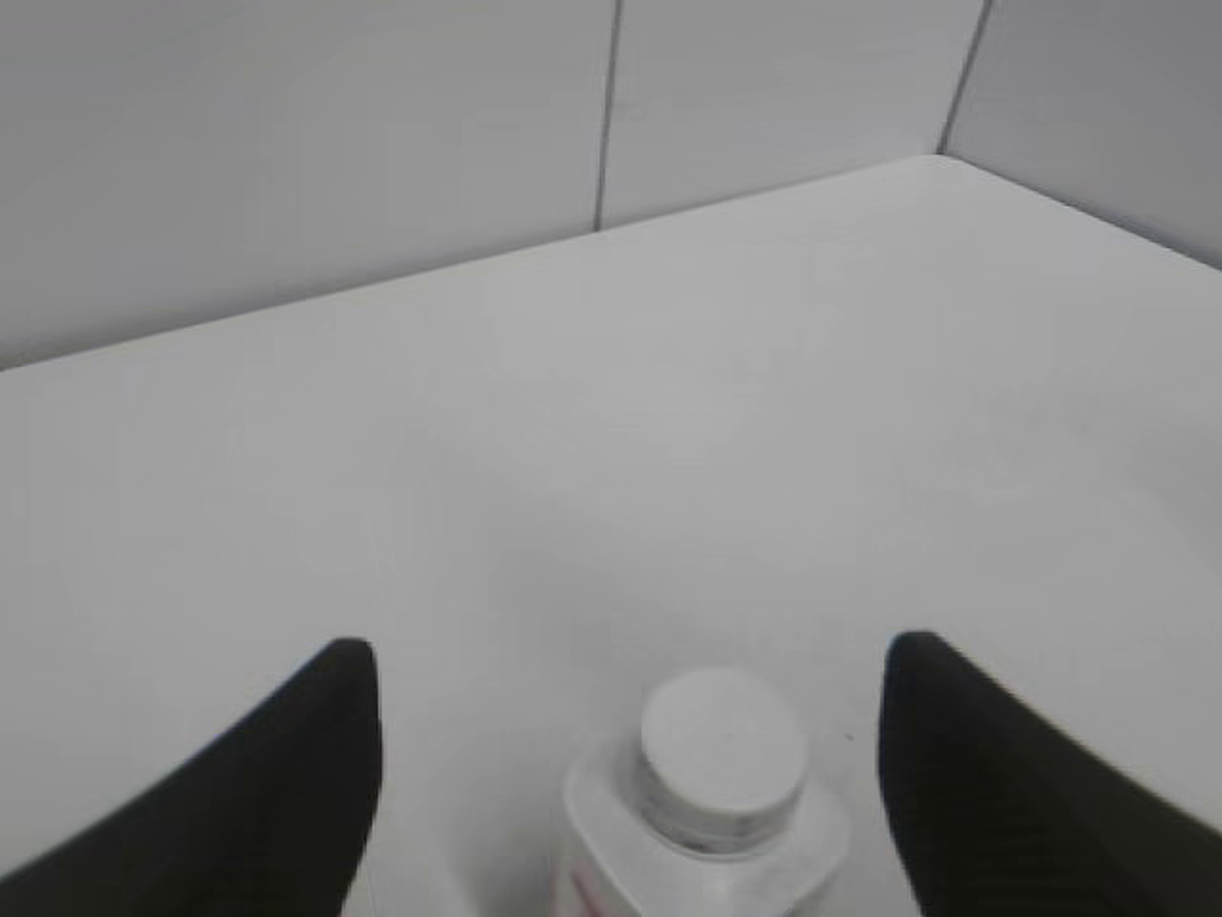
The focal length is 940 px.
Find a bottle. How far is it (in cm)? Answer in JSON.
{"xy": [701, 816], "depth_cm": 20.4}
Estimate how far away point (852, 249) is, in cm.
68.7
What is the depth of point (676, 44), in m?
0.629
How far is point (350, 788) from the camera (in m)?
0.104
